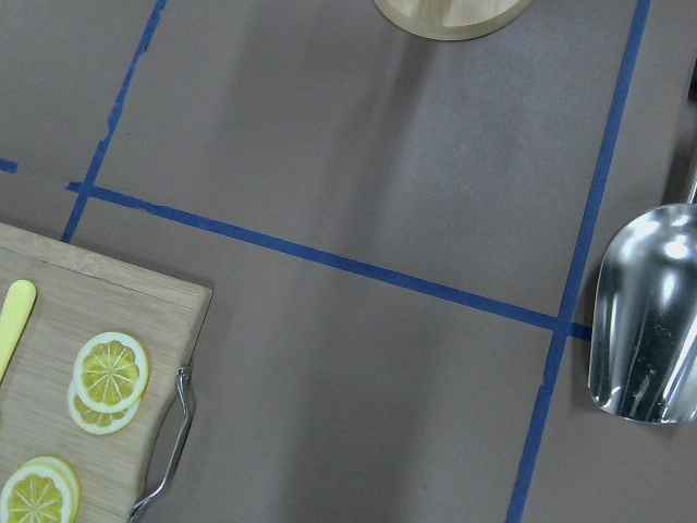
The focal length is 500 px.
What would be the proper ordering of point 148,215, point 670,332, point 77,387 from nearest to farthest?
point 670,332 → point 77,387 → point 148,215

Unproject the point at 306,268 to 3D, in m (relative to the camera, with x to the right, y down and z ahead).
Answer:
(-0.034, 0.007, 0.397)

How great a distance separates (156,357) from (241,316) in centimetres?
7.0

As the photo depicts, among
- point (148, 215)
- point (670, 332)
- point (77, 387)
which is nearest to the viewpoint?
point (670, 332)

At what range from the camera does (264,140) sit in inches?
16.53

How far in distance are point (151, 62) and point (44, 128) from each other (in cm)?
11.3

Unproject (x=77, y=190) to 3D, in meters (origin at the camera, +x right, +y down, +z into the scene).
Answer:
(-0.234, -0.060, 0.432)

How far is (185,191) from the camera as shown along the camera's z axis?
420mm

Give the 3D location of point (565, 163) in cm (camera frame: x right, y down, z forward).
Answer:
(16.6, -7.4, 38.7)

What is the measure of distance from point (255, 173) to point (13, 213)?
21.7 centimetres

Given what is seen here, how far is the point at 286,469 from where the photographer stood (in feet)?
1.22

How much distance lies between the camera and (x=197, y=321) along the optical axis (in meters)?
0.39

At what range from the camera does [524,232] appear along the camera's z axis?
0.38 meters

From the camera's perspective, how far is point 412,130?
406 millimetres

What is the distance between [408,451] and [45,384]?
0.28 metres

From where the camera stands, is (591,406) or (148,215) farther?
(148,215)

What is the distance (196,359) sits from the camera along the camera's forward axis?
15.54 inches

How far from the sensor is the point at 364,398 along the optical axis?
37.5 centimetres

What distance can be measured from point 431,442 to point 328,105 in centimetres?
27.7

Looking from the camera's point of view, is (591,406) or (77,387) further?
(77,387)

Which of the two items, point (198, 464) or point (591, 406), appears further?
point (198, 464)

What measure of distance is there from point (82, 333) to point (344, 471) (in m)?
0.23

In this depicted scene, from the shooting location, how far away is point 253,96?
0.43m
